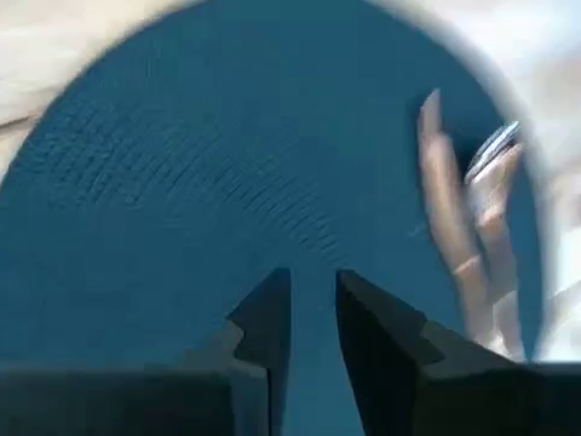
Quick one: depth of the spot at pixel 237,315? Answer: 7.6 cm.
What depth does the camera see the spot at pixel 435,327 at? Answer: 7.2 cm.
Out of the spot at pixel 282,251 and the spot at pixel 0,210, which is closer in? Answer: The spot at pixel 0,210.
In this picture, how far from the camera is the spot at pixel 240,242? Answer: 20.4 cm.
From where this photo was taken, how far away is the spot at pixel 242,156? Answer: 20.1 cm.
